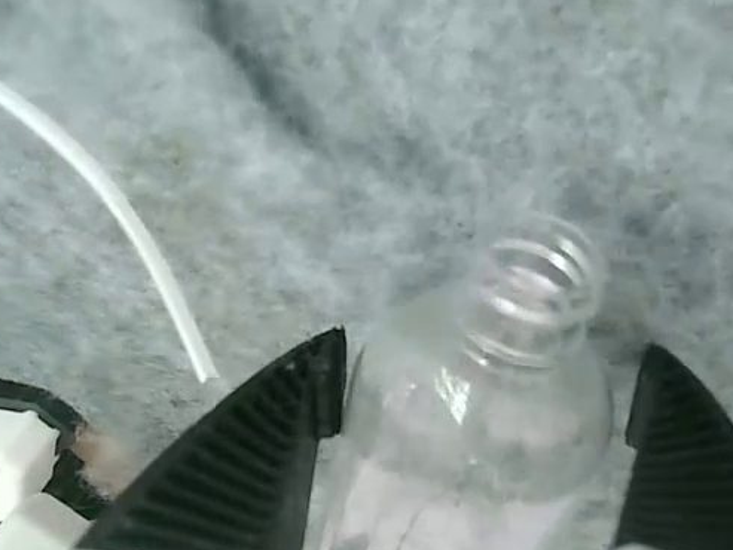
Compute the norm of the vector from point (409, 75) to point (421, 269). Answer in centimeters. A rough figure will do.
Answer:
4cm
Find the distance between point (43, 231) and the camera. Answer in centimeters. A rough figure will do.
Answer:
15cm
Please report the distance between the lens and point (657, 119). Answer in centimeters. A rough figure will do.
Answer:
9cm
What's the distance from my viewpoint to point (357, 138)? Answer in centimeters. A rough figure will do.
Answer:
11cm
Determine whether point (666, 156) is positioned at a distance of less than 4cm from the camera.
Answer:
no
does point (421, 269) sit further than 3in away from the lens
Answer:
yes
